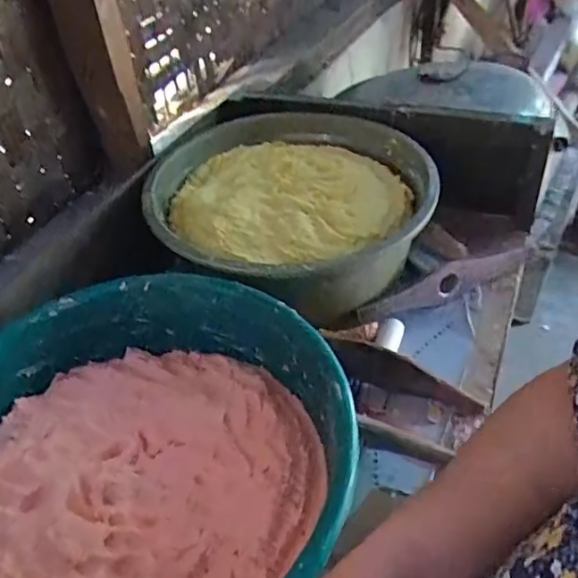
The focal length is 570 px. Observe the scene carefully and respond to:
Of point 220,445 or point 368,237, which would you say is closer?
point 220,445

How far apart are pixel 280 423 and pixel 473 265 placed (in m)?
0.398

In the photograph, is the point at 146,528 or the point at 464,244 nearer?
the point at 146,528

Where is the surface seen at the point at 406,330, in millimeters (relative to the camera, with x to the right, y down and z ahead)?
(164, 59, 797)

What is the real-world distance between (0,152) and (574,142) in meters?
1.323

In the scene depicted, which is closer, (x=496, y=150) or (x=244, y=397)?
(x=244, y=397)

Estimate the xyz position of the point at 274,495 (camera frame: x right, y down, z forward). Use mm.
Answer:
(-14, 197, 547)

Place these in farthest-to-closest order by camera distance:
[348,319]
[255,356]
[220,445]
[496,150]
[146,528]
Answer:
[496,150] > [348,319] > [255,356] > [220,445] > [146,528]

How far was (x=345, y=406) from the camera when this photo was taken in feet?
1.762

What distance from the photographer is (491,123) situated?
83.4cm

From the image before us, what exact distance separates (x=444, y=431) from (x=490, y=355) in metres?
0.145

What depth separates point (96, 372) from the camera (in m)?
0.682

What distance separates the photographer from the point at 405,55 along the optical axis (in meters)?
1.840

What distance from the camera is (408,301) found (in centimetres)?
81.8

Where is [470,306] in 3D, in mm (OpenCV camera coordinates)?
(264, 26, 830)

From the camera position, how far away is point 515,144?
0.864 metres

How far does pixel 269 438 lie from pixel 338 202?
1.210 feet

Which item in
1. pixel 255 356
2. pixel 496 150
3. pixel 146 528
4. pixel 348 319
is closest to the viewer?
pixel 146 528

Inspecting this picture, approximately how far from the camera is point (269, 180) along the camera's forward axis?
88.2 cm

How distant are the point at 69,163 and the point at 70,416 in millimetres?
458

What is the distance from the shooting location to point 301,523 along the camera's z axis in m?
0.526

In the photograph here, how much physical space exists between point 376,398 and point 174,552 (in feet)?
1.117

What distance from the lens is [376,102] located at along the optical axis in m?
0.956
